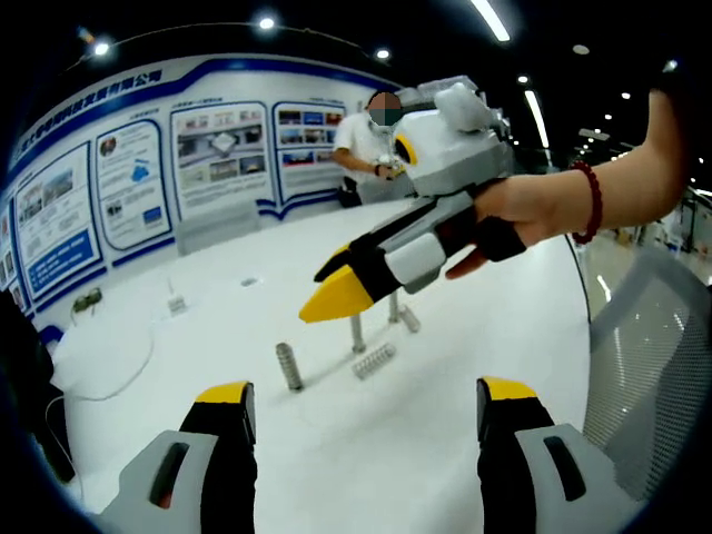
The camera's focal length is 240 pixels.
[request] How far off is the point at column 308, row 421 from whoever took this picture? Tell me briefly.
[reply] From the viewpoint of this photo, the point at column 308, row 421 is 0.180 m away.
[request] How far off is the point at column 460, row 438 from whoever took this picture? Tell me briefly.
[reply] From the viewpoint of this photo, the point at column 460, row 438 is 0.147 m away.
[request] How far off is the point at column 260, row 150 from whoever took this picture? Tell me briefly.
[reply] From the viewpoint of this photo, the point at column 260, row 150 is 1.896 m away.
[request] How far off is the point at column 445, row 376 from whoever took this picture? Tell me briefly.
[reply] From the viewpoint of this photo, the point at column 445, row 376 is 0.214 m away.
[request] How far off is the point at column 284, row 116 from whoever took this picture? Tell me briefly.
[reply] From the viewpoint of this photo, the point at column 284, row 116 is 1.928 m away.
